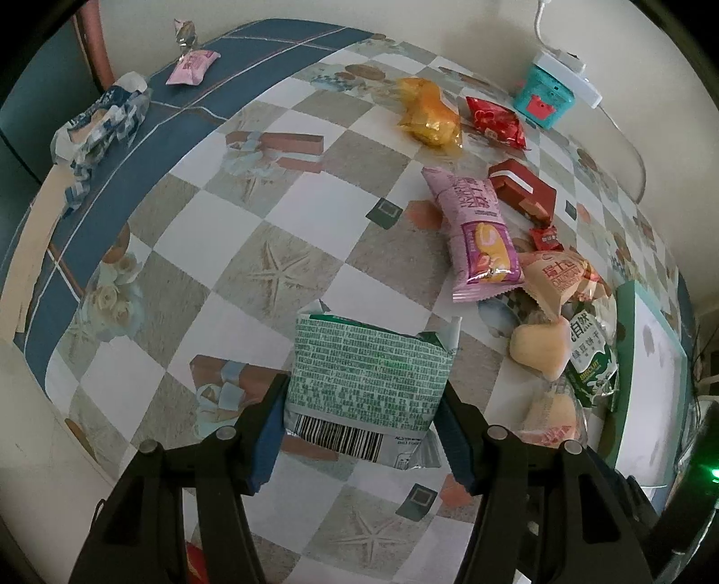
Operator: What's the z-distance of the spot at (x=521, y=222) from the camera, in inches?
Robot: ~8.5 inches
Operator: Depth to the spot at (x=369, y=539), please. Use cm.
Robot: ~12.8 centimetres
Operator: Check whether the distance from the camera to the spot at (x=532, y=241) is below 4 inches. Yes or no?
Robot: no
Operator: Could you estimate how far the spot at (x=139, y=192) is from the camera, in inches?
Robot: ~6.6 inches
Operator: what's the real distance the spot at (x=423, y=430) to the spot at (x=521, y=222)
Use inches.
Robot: ~8.6 inches
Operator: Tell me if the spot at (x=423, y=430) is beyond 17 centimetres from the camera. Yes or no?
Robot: no
